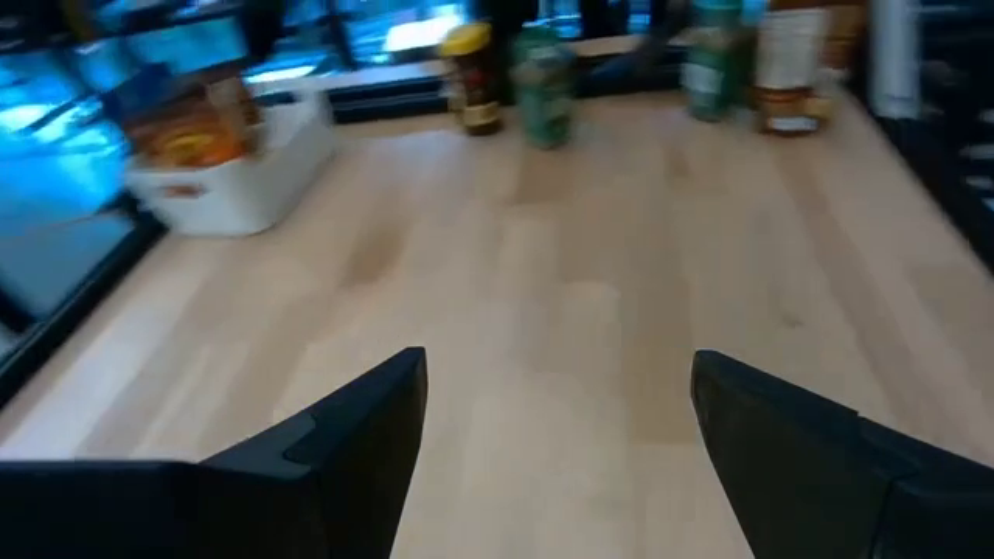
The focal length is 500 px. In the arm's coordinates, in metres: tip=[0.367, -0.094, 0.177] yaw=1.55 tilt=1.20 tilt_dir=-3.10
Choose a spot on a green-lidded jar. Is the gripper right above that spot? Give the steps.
Green-lidded jar: pixel (544, 56)
Going straight down, the gripper lands: below the image
Error right in the image ≈ 0.016 m
Error up in the image ≈ 0.412 m
Image right, in the arm's axes = (cos(yaw), sin(yaw)) = (cos(1.55), sin(1.55)) = (0.021, 1.000)
Image up, in the arm's axes = (-sin(yaw), cos(yaw)) = (-1.000, 0.021)
Move = error right * image right + error up * image up = 0.016 * (0.021, 1.000) + 0.412 * (-1.000, 0.021) = (-0.412, 0.025) m
Target = tip + move = (0.367, -0.094) + (-0.412, 0.025) = (-0.045, -0.069) m
Distance to move = sqrt((-0.412)^2 + 0.025^2) = 0.413 m
Lined up (within 0.02 m)? 0.413 >= 0.02, so no
